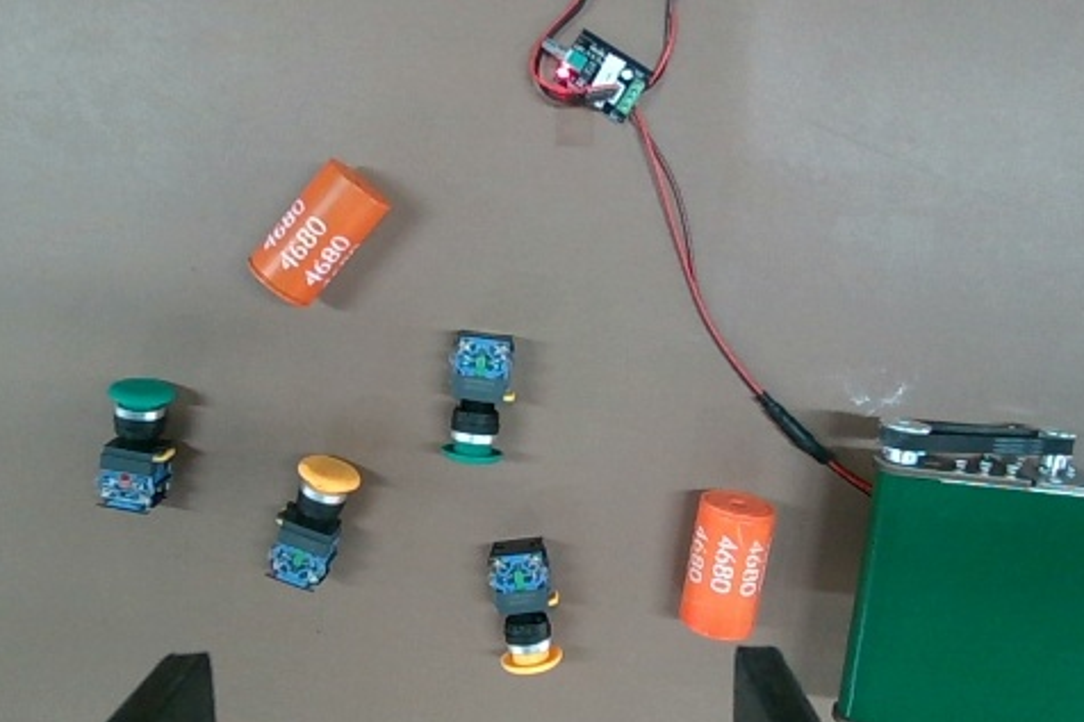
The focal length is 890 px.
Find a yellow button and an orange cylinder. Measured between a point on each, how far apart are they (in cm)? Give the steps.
Yellow button: pixel (329, 474), depth ≈ 54.2 cm
Orange cylinder: pixel (338, 210), depth ≈ 50.2 cm
Gap in the image plane ≈ 15.7 cm
Depth gap = 54.2 - 50.2 = 4.0 cm
Total distance = √(gap in the image plane² + depth gap²) = √(15.7² + 4.0²) = 16.2 cm
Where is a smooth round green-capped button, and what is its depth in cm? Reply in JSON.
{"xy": [142, 395], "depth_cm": 53.8}
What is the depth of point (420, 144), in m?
0.54
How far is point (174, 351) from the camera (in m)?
0.56
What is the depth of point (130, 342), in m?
0.56
